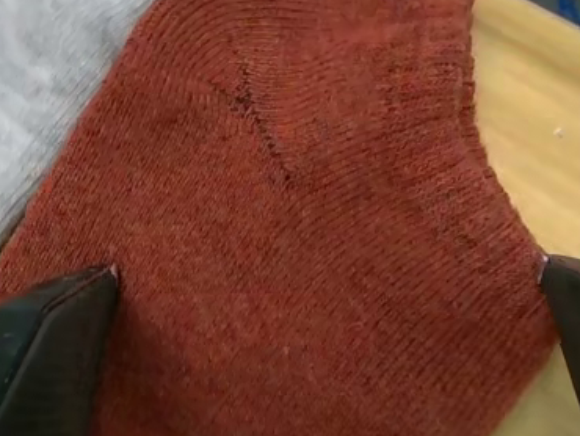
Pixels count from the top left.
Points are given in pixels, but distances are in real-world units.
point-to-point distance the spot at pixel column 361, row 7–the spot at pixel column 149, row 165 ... 5.0 cm
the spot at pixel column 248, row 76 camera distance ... 11.1 cm
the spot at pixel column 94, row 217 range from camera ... 10.5 cm
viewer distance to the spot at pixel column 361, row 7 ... 11.6 cm
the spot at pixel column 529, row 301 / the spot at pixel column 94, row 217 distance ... 7.4 cm
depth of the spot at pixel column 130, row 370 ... 10.1 cm
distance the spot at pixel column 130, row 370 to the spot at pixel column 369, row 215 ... 4.8 cm
